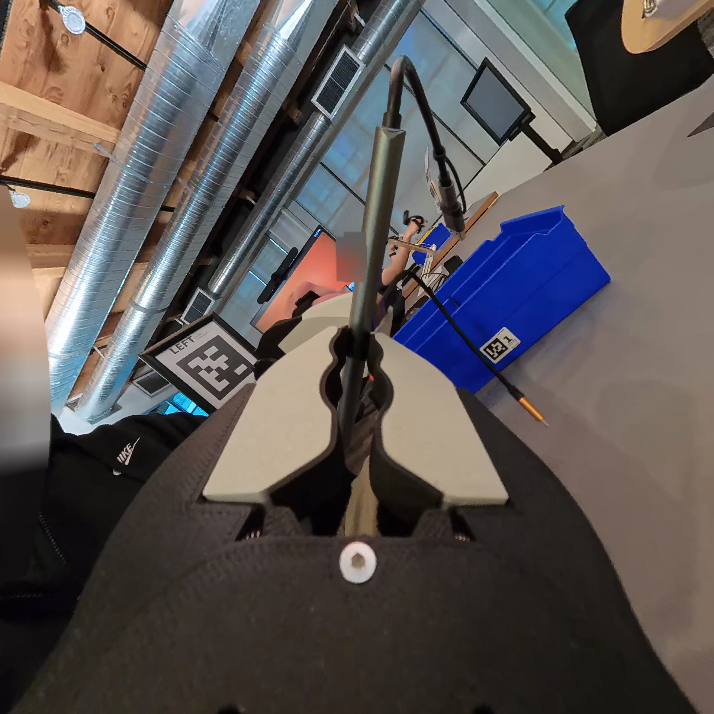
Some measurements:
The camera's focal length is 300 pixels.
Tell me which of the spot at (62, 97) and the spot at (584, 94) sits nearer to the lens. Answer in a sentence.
It looks like the spot at (62, 97) is nearer.
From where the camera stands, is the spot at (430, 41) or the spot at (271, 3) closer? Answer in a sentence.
That would be the spot at (271, 3).
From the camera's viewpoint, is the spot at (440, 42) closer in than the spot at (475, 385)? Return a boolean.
False
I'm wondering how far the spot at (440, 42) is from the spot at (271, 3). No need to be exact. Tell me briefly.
approx 2.8 m
